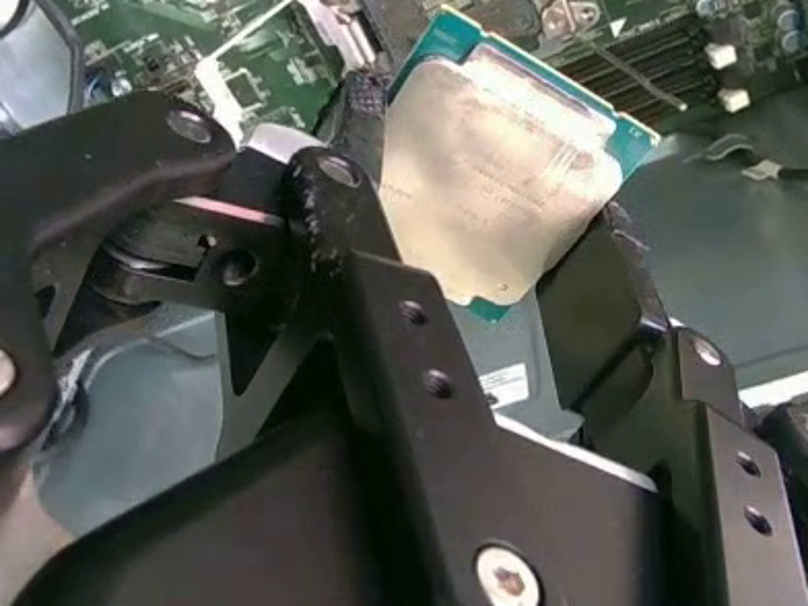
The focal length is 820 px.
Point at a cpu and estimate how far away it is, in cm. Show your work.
Position in the image: (495, 172)
Edge pixels: (385, 111), (583, 234)
Size in pixels = sqrt((583 - 385)**2 + (234 - 111)**2) = 233 px
True size ~ 4.3 cm
Depth = focal length * true size / size in pixels = 820 * 4.3 / 233 = 15.1 cm
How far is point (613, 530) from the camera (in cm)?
8.3
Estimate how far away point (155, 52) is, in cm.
32.2
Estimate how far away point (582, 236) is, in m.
0.15
